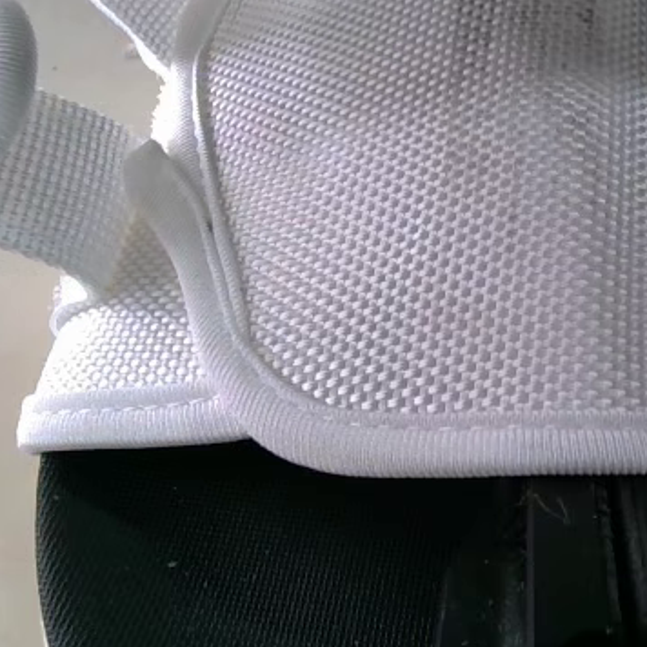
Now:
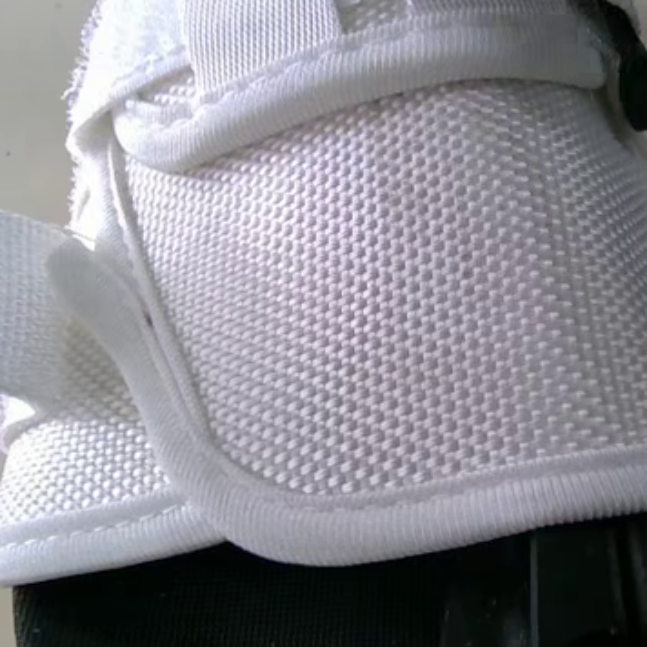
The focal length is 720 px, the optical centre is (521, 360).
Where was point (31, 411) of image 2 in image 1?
[85, 295]
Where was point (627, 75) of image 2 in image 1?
moved
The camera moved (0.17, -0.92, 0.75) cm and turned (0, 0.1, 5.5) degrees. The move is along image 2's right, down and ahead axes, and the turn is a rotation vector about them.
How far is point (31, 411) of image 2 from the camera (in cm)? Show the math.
In image 1: (85, 295)
Lens distortion: too large to triangulate
Depth ≈ 8.4 cm
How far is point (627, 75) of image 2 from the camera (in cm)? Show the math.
In image 1: it moved, so can't triangulate
Depth ≈ 9.2 cm
